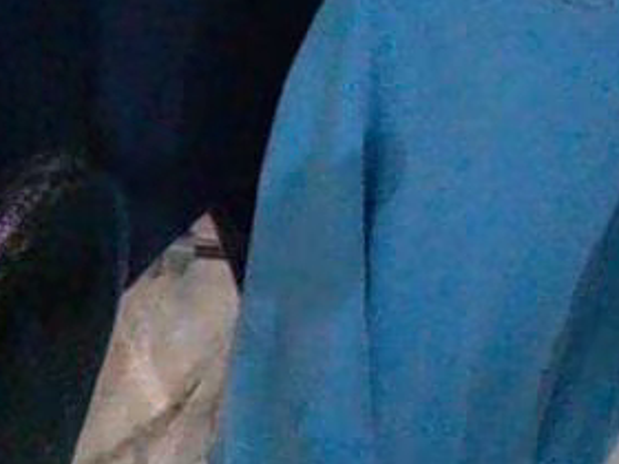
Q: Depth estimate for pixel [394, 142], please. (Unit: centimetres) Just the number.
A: 22.5
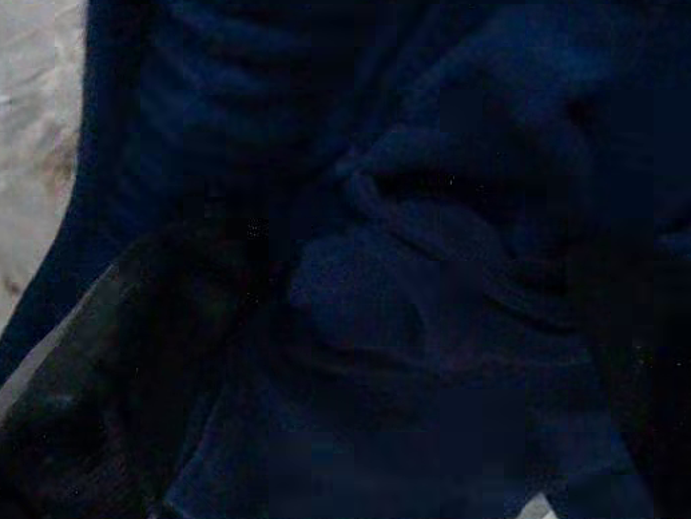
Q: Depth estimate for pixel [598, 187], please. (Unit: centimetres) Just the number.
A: 8.4
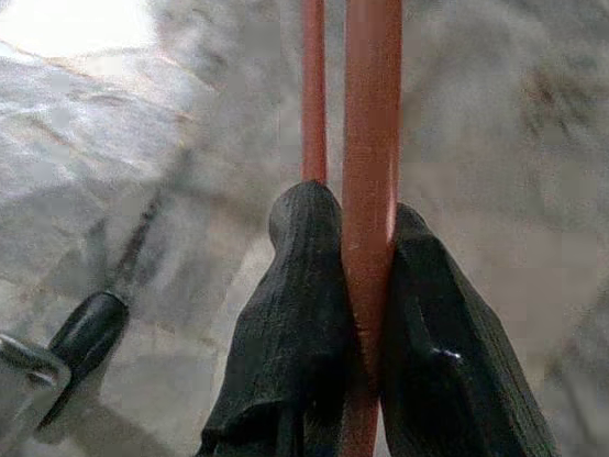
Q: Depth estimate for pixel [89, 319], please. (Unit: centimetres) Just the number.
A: 58.5
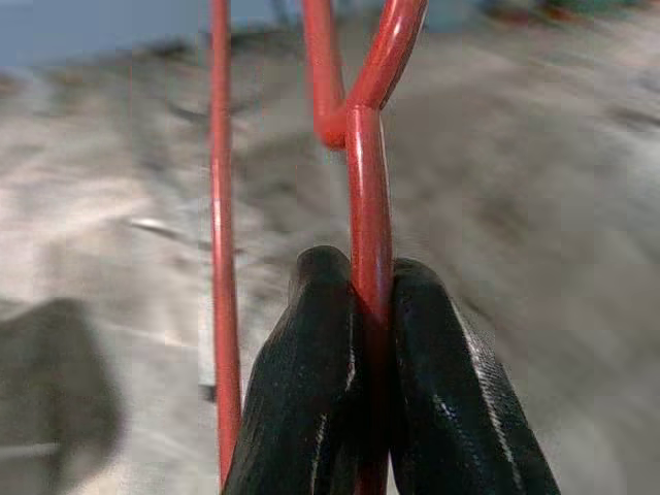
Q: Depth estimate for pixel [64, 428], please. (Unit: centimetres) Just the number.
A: 78.9
